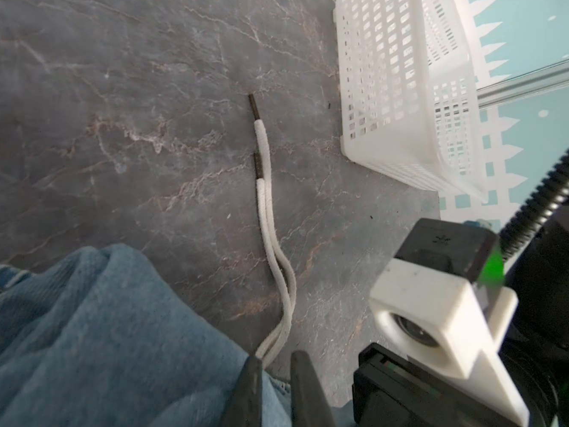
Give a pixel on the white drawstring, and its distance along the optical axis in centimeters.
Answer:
(267, 208), 19.3 centimeters

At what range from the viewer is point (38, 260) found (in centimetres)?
10.0

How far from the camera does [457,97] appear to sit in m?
0.52

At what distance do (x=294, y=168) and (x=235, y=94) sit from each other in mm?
71

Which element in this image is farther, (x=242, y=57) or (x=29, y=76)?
(x=242, y=57)

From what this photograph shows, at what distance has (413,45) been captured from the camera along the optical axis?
0.26 meters

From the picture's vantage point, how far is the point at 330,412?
2.78 inches

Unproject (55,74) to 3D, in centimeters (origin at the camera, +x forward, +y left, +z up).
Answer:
(11.2, 9.4, 5.3)

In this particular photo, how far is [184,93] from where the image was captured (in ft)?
0.53

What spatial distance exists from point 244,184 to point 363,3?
248 millimetres

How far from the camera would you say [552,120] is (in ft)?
1.93

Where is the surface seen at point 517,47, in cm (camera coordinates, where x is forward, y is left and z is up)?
(54.3, -43.0, 28.7)

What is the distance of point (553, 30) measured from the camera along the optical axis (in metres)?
0.51

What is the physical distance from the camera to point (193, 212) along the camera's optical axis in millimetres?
154

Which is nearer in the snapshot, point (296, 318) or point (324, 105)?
point (296, 318)

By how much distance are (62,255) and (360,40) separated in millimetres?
316

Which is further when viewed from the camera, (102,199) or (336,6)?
(336,6)

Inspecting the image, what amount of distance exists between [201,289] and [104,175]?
0.228ft
